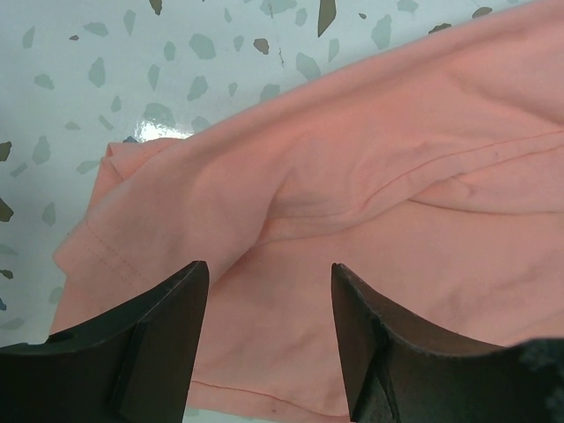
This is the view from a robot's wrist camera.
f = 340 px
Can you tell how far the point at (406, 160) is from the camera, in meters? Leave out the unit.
0.222

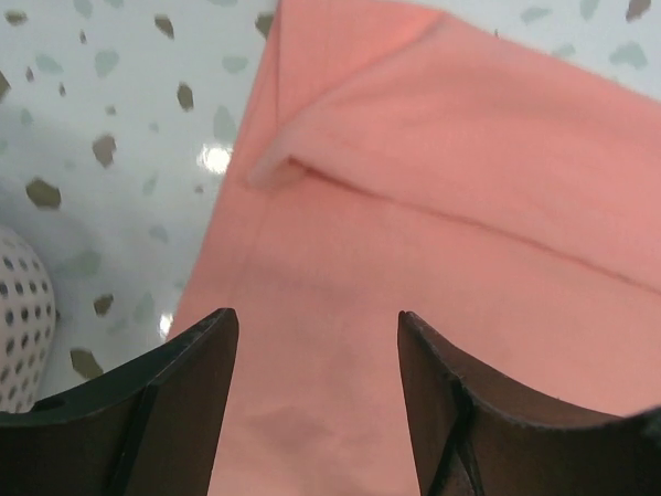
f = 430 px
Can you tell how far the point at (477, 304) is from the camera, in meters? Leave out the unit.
0.235

